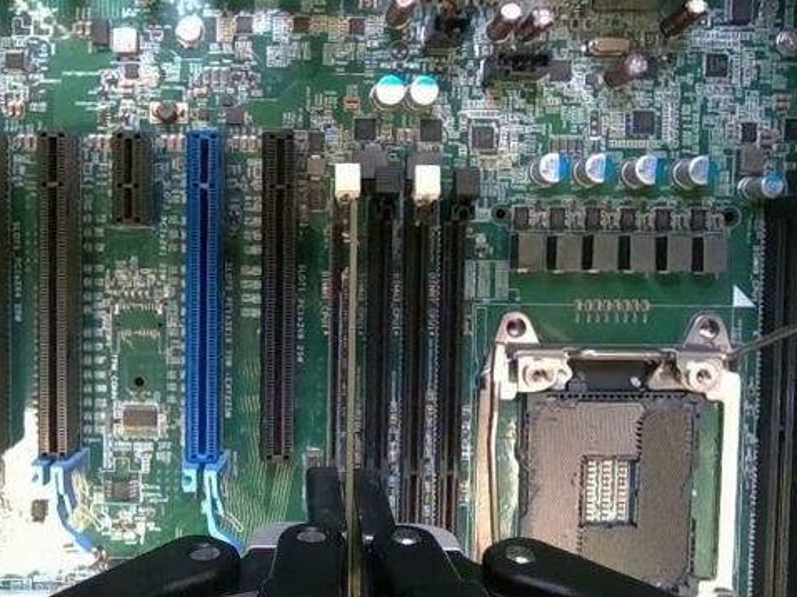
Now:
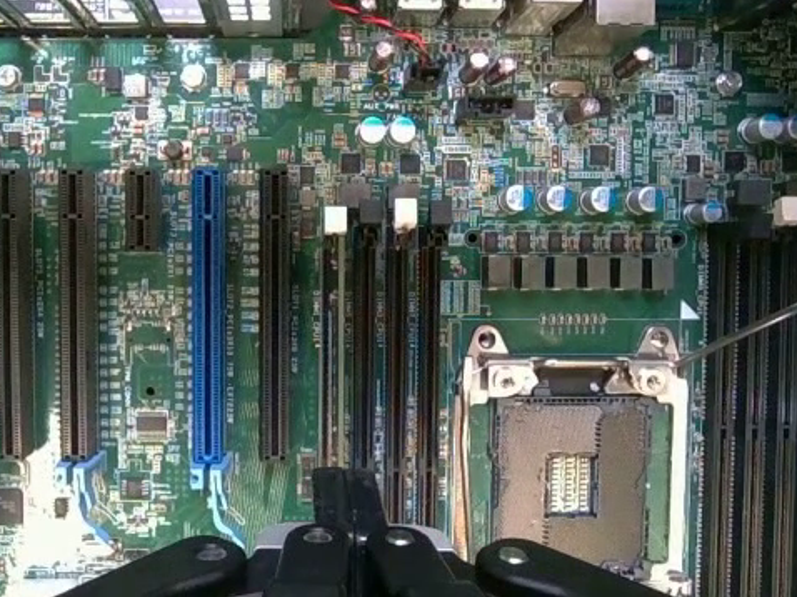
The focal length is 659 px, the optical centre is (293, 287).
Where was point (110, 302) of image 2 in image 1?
[96, 282]
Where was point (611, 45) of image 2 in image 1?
out of view
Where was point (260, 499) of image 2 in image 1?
[261, 503]
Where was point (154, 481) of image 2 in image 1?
[142, 482]
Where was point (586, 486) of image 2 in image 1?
[625, 492]
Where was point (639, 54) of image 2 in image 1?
[692, 5]
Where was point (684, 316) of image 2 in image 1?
[737, 302]
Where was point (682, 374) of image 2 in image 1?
[735, 368]
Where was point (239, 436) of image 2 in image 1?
[237, 432]
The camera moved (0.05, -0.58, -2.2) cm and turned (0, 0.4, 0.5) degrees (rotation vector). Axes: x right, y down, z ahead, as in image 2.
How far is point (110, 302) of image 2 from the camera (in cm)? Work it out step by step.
Same point in image 1: (96, 282)
Lens distortion: small
Corrected for the turn = (96, 282) rotated by (0, -0.4, -0.5) degrees = (91, 284)
Disparity in x = 91 − 110 = -19 px
Pixels from centre = 91 − 293 = -202 px
Depth = (focal length × move right − pixels from centre × move ahead) / disparity = (659 × 0.05 − (-202) × (-2.2)) / (-19) = (32.95 − 444.4) / (-19) = -411.45 / (-19) = 21.7 cm
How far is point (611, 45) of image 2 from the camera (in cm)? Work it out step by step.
Same point in image 1: out of view, so can't triangulate
Depth by eye ≈ 19.5 cm
